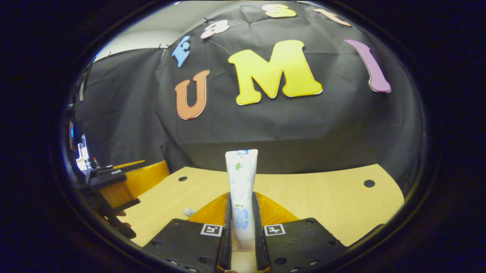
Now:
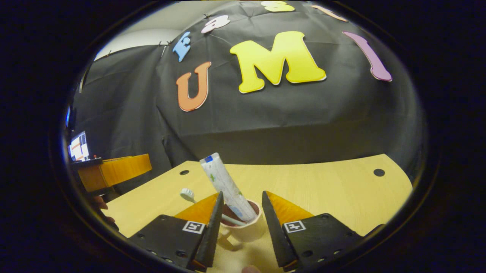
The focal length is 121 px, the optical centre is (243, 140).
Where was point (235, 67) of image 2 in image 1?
[233, 77]
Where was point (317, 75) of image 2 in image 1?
[313, 89]
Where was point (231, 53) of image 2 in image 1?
[229, 62]
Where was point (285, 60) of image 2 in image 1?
[283, 72]
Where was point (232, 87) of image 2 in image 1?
[229, 98]
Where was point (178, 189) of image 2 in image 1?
[177, 195]
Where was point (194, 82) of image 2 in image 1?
[192, 91]
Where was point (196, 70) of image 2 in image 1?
[194, 78]
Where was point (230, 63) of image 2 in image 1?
[228, 73]
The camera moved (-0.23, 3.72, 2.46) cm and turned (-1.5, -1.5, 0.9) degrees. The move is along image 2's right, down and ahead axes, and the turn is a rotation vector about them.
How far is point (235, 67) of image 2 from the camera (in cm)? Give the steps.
In image 1: (233, 77)
Lens distortion: too large to triangulate
Depth by eye ≈ 45.0 cm
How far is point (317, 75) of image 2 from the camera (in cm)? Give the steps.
In image 1: (313, 89)
Lens distortion: too large to triangulate
Depth by eye ≈ 31.0 cm
